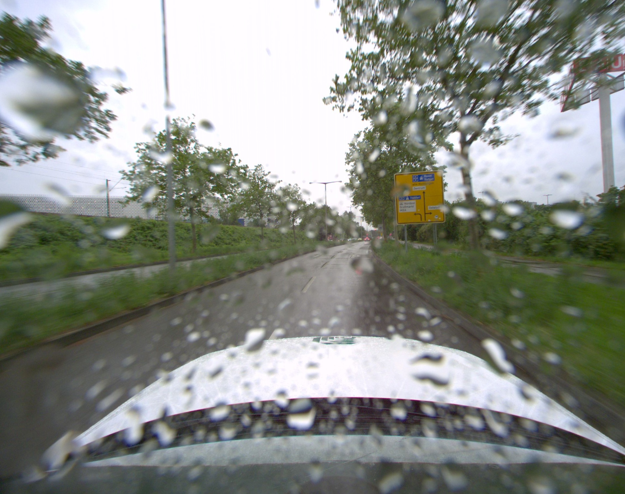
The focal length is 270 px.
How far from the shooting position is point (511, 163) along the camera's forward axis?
1327cm

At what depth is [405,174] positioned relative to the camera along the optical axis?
15.8 m

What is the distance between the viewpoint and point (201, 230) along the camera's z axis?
53910 mm

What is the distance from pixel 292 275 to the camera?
35.6 ft

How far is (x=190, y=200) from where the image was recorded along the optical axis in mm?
24482

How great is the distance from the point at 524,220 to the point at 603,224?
4.78 m

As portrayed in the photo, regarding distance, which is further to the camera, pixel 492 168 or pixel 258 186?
pixel 258 186

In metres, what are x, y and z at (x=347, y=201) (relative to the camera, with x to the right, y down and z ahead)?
(2.27, -2.85, 16.63)

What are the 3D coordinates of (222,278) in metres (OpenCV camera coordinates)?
(-3.03, 1.06, 9.43)

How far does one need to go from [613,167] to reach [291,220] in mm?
48531

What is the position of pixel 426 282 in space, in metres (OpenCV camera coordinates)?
(3.06, 0.93, 6.93)

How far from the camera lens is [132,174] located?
22.8 meters

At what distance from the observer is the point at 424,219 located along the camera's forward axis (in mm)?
15623

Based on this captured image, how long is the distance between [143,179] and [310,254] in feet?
50.3

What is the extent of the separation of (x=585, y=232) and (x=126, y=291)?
1741 centimetres

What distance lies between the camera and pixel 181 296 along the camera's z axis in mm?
7000

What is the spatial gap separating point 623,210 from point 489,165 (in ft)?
18.8

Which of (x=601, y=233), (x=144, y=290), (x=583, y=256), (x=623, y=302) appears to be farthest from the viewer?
(x=583, y=256)

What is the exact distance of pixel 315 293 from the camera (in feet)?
23.6

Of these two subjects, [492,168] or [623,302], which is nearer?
[623,302]

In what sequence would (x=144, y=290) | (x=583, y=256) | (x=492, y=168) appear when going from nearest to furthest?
1. (x=144, y=290)
2. (x=583, y=256)
3. (x=492, y=168)

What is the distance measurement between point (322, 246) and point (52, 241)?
28.2m

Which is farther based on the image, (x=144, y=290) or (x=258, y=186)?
(x=258, y=186)
